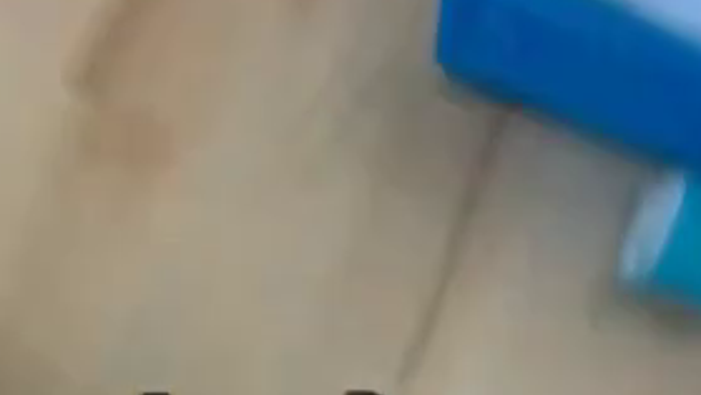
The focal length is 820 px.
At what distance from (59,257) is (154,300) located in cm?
2.9

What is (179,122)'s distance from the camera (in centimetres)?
23.4

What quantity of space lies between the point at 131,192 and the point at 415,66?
91 mm

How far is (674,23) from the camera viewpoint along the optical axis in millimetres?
247

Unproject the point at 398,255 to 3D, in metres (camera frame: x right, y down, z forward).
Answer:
(0.012, 0.016, 0.232)

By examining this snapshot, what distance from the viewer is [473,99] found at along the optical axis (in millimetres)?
251

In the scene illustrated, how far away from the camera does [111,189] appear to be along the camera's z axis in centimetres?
22.4

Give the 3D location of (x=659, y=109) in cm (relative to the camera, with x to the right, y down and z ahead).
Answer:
(7.2, -2.0, 21.6)

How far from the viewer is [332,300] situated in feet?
0.735

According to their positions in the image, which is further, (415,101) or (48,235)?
(415,101)

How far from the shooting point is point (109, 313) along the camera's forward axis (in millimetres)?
212

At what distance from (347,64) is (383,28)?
0.016 meters

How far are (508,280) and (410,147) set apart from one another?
1.82 inches

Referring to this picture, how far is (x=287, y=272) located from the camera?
0.225 metres

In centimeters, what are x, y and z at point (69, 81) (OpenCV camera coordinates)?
(-8.3, -3.4, 23.3)

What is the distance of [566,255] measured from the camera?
0.240m

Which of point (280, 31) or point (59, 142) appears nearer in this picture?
point (59, 142)

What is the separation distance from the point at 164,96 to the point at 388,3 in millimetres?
73

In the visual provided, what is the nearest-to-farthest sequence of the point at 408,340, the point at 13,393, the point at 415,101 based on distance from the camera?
the point at 13,393, the point at 408,340, the point at 415,101

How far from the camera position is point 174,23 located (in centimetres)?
24.5

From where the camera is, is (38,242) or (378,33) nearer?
(38,242)

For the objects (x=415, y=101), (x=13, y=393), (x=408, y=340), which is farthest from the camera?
(x=415, y=101)

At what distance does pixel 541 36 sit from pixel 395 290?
0.073m
